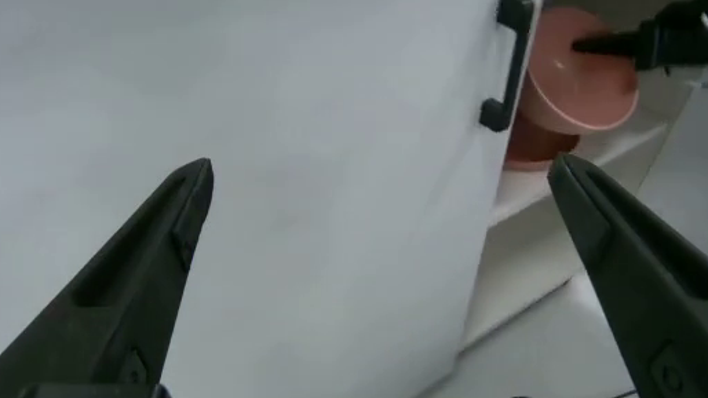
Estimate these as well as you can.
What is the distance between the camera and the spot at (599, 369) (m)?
Around 0.784 m.

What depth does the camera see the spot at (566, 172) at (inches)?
The camera is 4.8 in from the spot at (566, 172).

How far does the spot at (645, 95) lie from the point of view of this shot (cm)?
I'd estimate 65.7 cm.

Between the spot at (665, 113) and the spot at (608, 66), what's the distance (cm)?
22.7 cm or so.

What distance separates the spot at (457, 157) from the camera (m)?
That's 0.361 m.

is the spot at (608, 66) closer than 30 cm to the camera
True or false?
False

